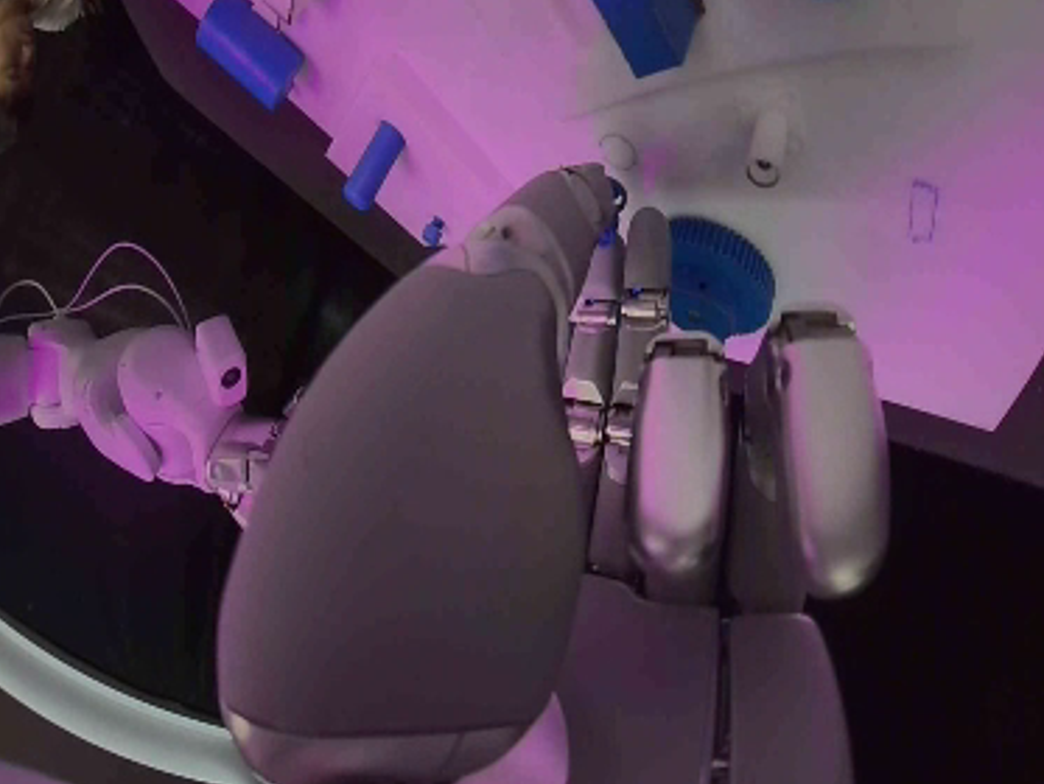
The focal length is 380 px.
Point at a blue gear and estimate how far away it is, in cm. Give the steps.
Position in the image: (723, 278)
Edge pixels: (721, 226), (724, 341)
Size in the image = √((724 - 721)² + (341 - 226)²) = 115 px
Actual size ≈ 4.0 cm
Depth = focal length · actual size / size in the image = 380 · 4.0 / 115 = 13.2 cm
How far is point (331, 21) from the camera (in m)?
0.14
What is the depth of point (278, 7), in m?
0.11
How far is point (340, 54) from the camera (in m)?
0.16
